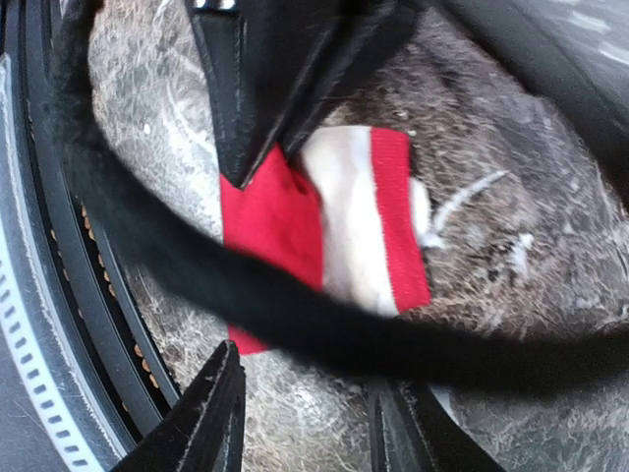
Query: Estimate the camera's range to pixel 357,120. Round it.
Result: about 14 cm
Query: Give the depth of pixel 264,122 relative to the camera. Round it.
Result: about 9 cm
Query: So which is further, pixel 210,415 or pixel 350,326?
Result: pixel 350,326
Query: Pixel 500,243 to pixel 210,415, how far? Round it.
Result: about 13 cm
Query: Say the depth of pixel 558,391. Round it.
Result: about 12 cm
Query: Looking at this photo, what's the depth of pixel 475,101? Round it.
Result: about 13 cm
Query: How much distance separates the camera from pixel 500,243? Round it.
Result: about 13 cm
